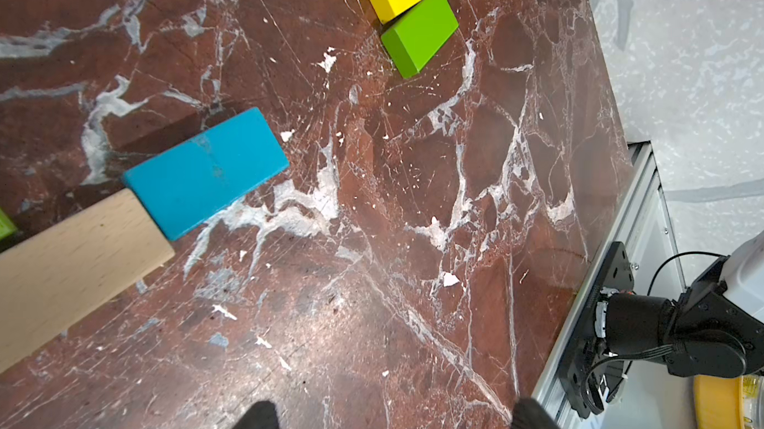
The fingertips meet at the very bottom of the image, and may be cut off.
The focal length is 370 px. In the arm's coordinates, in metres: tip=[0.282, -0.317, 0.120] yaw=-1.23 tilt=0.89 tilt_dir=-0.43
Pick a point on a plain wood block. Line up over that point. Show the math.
Plain wood block: pixel (4, 307)
Where the gripper would land: (246, 344)
Error right in the image ≈ -0.081 m
Error up in the image ≈ 0.023 m
Image right, in the arm's axes = (cos(yaw), sin(yaw)) = (cos(-1.23), sin(-1.23)) = (0.334, -0.942)
Image up, in the arm's axes = (-sin(yaw), cos(yaw)) = (0.942, 0.334)
Move = error right × image right + error up × image up = -0.081 × (0.334, -0.942) + 0.023 × (0.942, 0.334) = (-0.005, 0.084) m
New position = tip + move = (0.282, -0.317) + (-0.005, 0.084) = (0.277, -0.233) m
Length of the move = √((-0.005)² + 0.084²) = 0.084 m
Already lined up (within 0.02 m)? 0.084 ≥ 0.02, so no
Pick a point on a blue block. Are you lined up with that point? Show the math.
Blue block: pixel (196, 178)
Where the gripper would land: (246, 344)
Error right in the image ≈ -0.030 m
Error up in the image ≈ 0.068 m
Image right, in the arm's axes = (cos(yaw), sin(yaw)) = (cos(-1.23), sin(-1.23)) = (0.334, -0.942)
Image up, in the arm's axes = (-sin(yaw), cos(yaw)) = (0.942, 0.334)
Move = error right × image right + error up × image up = -0.030 × (0.334, -0.942) + 0.068 × (0.942, 0.334) = (0.054, 0.051) m
New position = tip + move = (0.282, -0.317) + (0.054, 0.051) = (0.336, -0.266) m
Length of the move = √(0.054² + 0.051²) = 0.074 m
Lined up (within 0.02 m)? 0.074 ≥ 0.02, so no
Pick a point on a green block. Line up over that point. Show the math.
Green block: pixel (421, 31)
Where the gripper would land: (246, 344)
Error right in the image ≈ 0.097 m
Error up in the image ≈ 0.176 m
Image right, in the arm's axes = (cos(yaw), sin(yaw)) = (cos(-1.23), sin(-1.23)) = (0.334, -0.942)
Image up, in the arm's axes = (-sin(yaw), cos(yaw)) = (0.942, 0.334)
Move = error right × image right + error up × image up = 0.097 × (0.334, -0.942) + 0.176 × (0.942, 0.334) = (0.198, -0.033) m
New position = tip + move = (0.282, -0.317) + (0.198, -0.033) = (0.480, -0.350) m
Length of the move = √(0.198² + (-0.033)²) = 0.201 m
Already lined up (within 0.02 m)? 0.201 ≥ 0.02, so no
